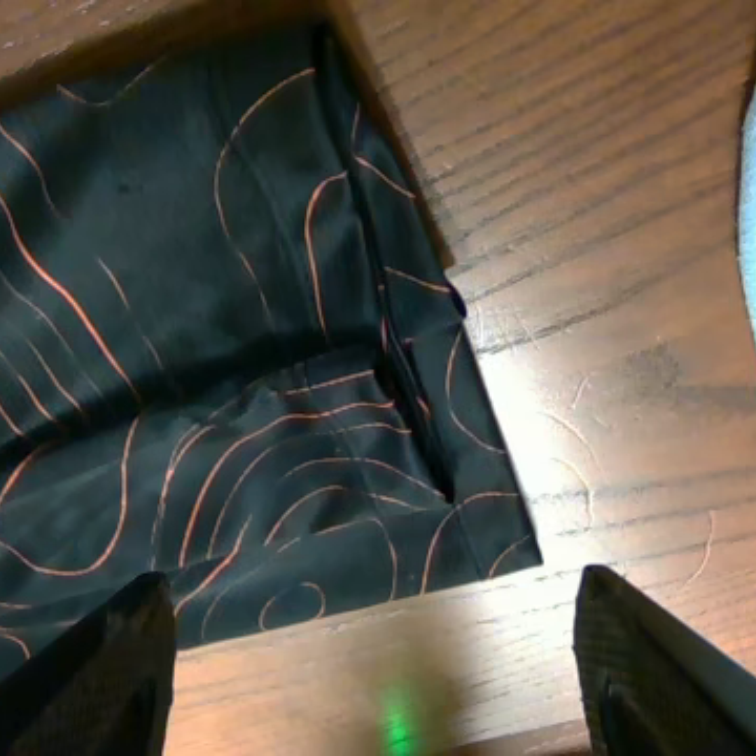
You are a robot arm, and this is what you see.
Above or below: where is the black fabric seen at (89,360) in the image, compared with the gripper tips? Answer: In the image, the black fabric seen at (89,360) is above the gripper tips.
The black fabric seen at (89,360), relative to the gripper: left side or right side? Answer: Left, no doubt.
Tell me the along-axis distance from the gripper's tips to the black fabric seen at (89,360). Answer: It's 8.9 centimetres.
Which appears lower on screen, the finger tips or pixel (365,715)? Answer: Pixel (365,715) is lower in the image.
